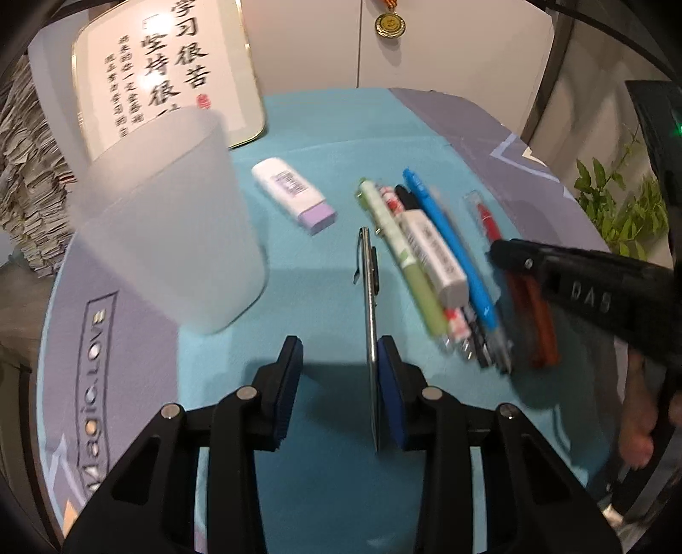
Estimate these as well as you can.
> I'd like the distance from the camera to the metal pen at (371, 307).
approx. 13.5 cm
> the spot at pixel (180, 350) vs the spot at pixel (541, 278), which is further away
the spot at pixel (180, 350)
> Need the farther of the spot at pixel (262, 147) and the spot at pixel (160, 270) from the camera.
the spot at pixel (262, 147)
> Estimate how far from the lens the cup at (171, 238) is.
approx. 7.4 cm
